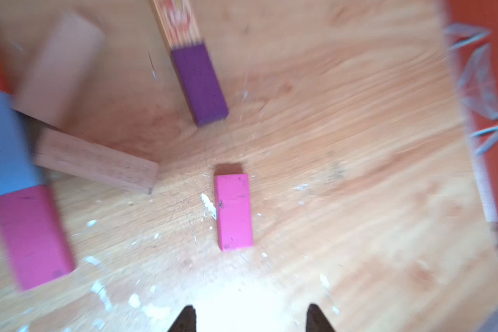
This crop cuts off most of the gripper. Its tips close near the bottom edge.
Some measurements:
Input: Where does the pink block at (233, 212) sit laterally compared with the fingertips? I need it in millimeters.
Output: It's 15 millimeters left.
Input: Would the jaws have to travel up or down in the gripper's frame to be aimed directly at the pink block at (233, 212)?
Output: It's down.
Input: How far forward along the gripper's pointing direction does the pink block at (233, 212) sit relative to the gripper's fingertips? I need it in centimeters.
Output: The pink block at (233, 212): 12 centimeters.
